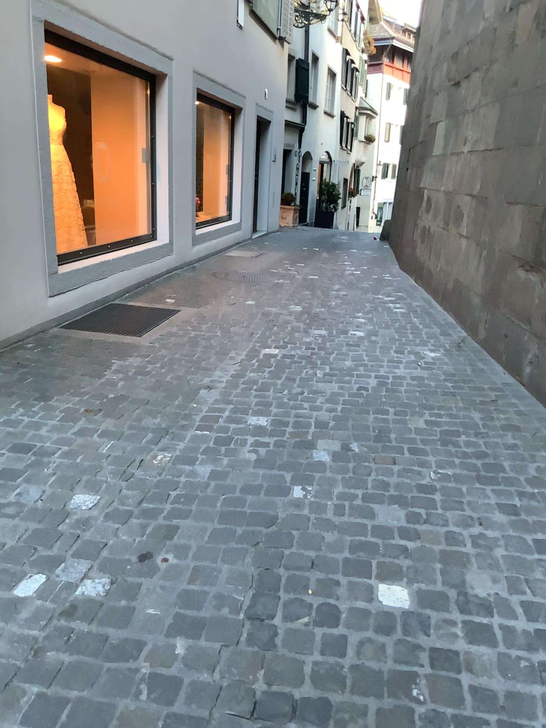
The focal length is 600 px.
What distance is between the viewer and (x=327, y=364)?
3.90 m

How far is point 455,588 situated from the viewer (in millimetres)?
1830

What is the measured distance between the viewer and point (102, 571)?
1.90 m

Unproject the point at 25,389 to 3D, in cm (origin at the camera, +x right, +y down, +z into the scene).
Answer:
(-133, 18, 327)

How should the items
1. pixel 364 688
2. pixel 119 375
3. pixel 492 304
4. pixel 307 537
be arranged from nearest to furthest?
pixel 364 688, pixel 307 537, pixel 119 375, pixel 492 304

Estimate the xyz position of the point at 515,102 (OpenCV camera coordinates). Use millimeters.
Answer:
(1659, -1732, 4129)

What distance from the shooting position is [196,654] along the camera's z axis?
159 centimetres

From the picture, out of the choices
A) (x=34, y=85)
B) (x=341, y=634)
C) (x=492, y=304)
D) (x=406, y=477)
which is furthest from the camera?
(x=492, y=304)

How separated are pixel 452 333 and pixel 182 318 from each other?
2.16 metres

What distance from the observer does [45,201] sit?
13.5 ft

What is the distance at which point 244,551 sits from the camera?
6.60ft

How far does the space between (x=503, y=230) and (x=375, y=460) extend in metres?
2.32

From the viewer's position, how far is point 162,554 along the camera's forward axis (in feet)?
6.55

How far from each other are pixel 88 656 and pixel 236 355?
260 centimetres

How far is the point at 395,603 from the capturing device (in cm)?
177

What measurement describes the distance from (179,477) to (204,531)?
0.42 m

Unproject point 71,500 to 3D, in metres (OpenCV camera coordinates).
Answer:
(-0.76, 0.54, 2.28)

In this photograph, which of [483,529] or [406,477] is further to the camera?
[406,477]

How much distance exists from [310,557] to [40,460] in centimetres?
126

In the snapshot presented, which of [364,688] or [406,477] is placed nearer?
[364,688]

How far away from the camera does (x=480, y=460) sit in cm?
262

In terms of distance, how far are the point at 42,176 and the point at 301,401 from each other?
7.58 feet

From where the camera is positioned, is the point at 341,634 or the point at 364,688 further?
the point at 341,634
